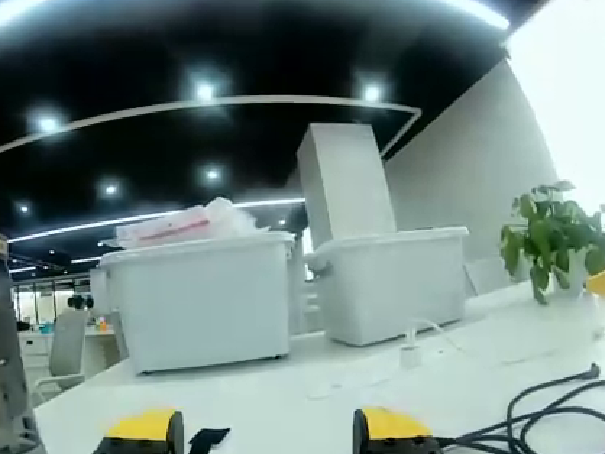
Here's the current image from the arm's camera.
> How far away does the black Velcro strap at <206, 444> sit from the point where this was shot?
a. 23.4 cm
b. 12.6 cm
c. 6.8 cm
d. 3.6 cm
a
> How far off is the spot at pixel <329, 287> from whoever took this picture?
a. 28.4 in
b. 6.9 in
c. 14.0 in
a
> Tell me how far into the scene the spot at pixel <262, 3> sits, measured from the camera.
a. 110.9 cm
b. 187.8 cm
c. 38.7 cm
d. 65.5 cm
b
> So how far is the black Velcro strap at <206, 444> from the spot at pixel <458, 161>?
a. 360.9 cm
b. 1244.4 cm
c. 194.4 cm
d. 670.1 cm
a
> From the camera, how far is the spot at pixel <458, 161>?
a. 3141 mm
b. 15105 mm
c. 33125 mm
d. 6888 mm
a
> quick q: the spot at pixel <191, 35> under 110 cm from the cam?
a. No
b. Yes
a
